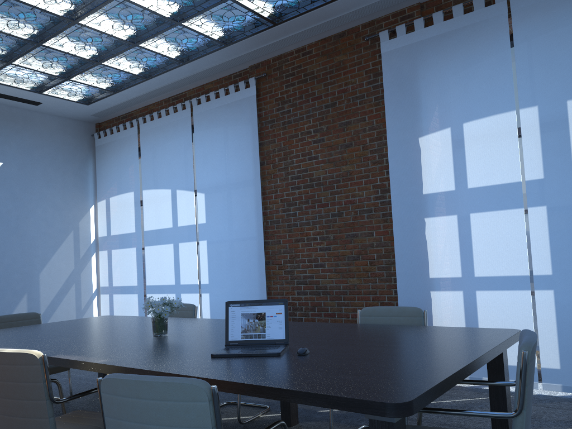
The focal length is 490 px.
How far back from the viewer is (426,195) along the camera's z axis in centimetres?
513

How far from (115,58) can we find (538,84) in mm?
4892

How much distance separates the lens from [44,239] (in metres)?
8.05

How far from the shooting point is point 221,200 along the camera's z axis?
6913 mm

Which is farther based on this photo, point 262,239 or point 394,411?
point 262,239

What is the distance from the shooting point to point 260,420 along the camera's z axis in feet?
13.6

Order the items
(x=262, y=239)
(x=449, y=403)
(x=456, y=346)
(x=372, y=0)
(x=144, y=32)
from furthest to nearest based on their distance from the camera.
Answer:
(x=262, y=239)
(x=144, y=32)
(x=372, y=0)
(x=449, y=403)
(x=456, y=346)

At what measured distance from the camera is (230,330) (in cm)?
299

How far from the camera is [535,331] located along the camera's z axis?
16.4 ft

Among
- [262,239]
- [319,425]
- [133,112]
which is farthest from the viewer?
[133,112]

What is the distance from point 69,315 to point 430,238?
6167mm

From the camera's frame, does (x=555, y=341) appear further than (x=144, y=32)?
No

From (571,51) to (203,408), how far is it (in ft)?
14.6

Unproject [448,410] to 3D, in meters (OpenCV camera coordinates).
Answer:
(0.69, 0.75, 2.11)

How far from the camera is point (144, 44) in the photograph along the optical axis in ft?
19.6

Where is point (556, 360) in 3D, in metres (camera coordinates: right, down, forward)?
(2.40, 1.12, 4.39)

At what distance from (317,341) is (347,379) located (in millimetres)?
1032

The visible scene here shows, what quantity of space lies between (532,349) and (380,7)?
14.4 feet

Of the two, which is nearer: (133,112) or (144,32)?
(144,32)

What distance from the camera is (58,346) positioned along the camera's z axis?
3.46 m

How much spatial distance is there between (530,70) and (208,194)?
14.1 ft

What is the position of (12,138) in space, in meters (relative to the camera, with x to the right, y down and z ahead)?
(-4.29, -1.51, 7.77)

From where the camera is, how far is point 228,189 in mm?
6835
